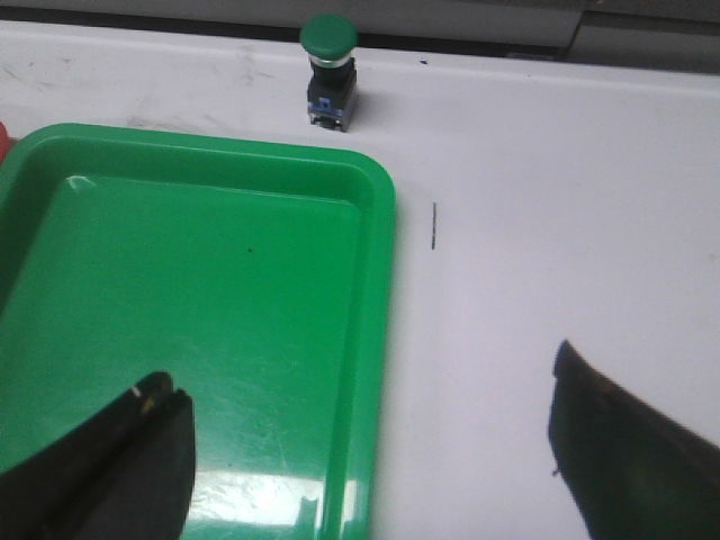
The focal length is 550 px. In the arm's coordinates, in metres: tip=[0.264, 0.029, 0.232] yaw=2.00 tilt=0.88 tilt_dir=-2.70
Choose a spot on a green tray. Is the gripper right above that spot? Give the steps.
Green tray: pixel (377, 282)
Going straight down, the gripper lands at: (377, 513)
Offset right in the image: about 0.004 m
Offset up in the image: about 0.122 m
Image right, in the arm's axes = (cos(yaw), sin(yaw)) = (cos(2.00), sin(2.00)) = (-0.416, 0.909)
Image up, in the arm's axes = (-sin(yaw), cos(yaw)) = (-0.909, -0.416)
Move = offset right * image right + offset up * image up = 0.004 * (-0.416, 0.909) + 0.122 * (-0.909, -0.416) = (-0.113, -0.047) m
Goal = tip + move = (0.264, 0.029) + (-0.113, -0.047) = (0.151, -0.018) m
Distance to move = sqrt((-0.113)^2 + (-0.047)^2) = 0.122 m
Lined up (within 0.02 m)? 0.122 >= 0.02, so no
